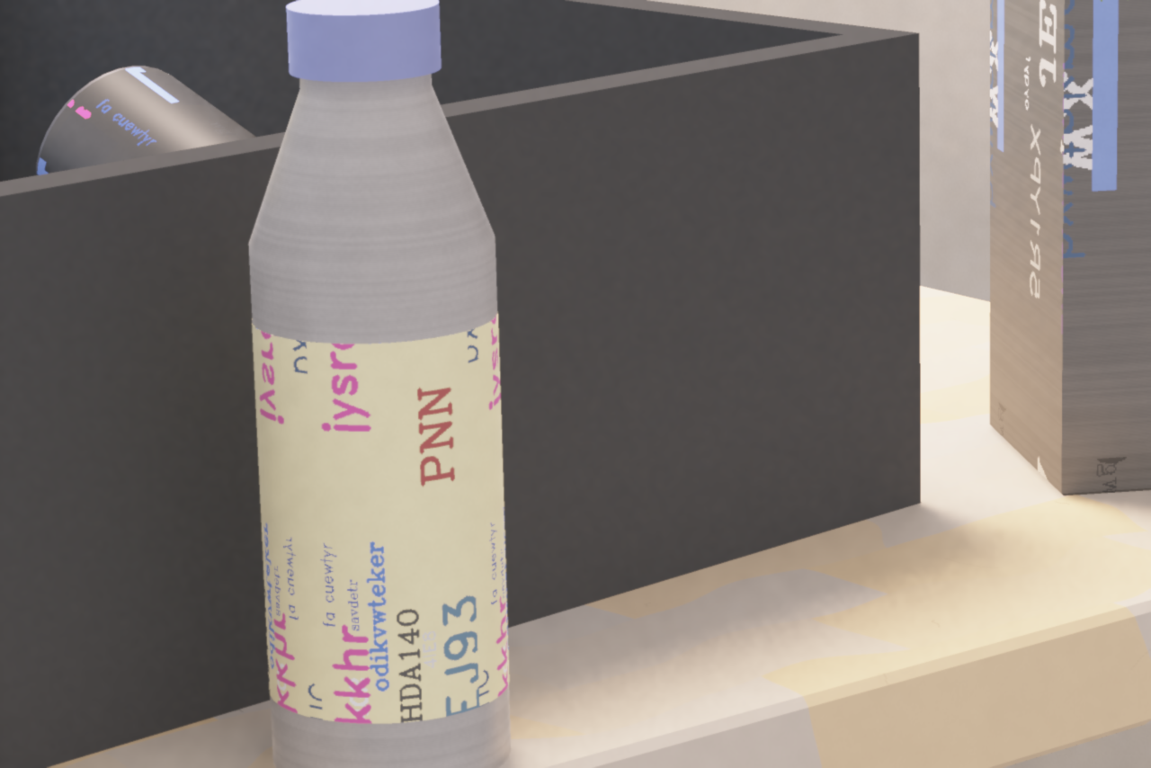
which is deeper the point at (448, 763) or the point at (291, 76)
the point at (291, 76)
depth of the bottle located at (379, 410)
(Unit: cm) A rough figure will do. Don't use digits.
seventy-two centimetres
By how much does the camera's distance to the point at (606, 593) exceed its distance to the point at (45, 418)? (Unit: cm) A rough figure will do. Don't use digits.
twelve centimetres
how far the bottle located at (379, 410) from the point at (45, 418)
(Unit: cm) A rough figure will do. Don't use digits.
seven centimetres
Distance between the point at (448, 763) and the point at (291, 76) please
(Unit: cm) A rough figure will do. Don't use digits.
thirty-seven centimetres
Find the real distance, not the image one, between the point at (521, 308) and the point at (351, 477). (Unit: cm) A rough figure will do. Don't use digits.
twelve centimetres
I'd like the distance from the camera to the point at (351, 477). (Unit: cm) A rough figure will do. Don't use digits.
seventy-three centimetres
